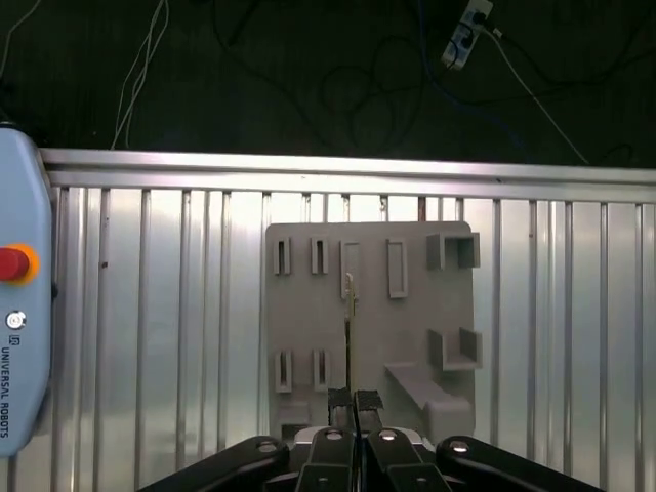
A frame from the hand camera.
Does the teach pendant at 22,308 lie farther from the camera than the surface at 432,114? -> Nope
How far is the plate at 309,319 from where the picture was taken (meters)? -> 0.401
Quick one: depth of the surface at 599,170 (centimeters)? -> 42.9
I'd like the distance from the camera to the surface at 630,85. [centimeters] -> 132.9
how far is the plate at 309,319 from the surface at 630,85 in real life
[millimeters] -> 1514
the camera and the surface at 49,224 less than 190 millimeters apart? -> Nope
